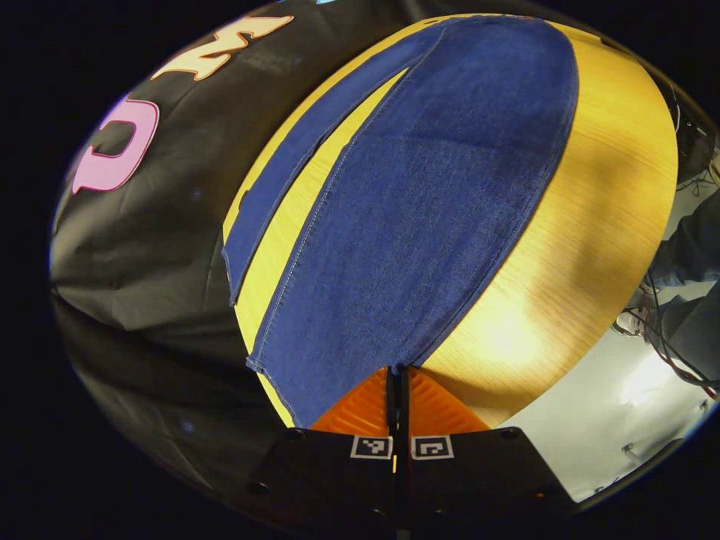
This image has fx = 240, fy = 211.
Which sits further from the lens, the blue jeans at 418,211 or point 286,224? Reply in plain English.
Point 286,224, it's more distant.
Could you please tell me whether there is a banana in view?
No, there isn't.
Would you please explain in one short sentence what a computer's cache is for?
A cache keeps frequently used data close at hand so it can be accessed faster.
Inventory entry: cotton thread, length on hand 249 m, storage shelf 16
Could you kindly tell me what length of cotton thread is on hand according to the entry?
249 m
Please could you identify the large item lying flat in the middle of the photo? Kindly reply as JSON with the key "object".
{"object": "blue denim garment"}
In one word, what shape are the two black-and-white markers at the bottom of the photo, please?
Square
